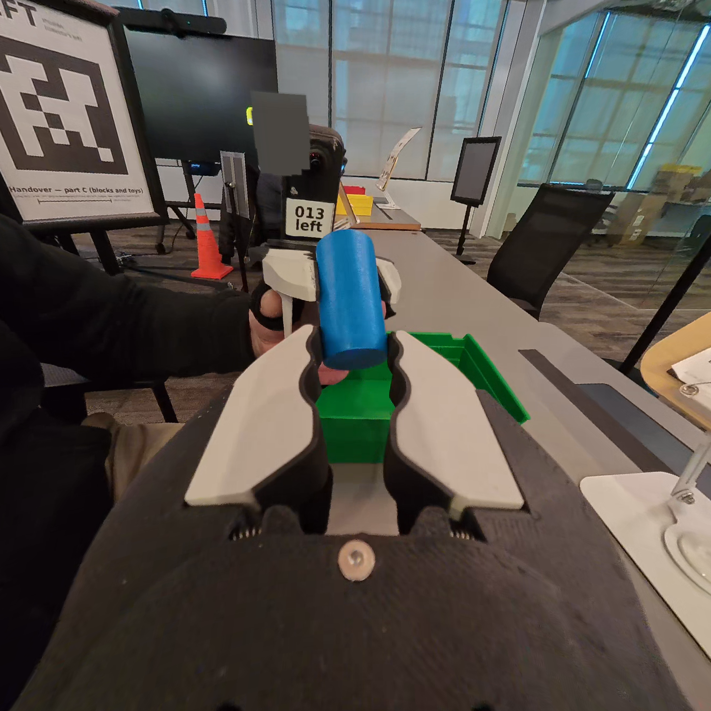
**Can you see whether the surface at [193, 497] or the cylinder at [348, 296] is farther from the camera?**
The cylinder at [348, 296].

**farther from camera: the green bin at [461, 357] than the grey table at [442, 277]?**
No.

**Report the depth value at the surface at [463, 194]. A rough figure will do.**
173 centimetres.

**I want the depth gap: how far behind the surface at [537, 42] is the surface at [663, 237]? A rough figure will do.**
118 centimetres.

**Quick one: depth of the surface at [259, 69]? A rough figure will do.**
277 centimetres.

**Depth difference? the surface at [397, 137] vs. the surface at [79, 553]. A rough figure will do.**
415 centimetres.

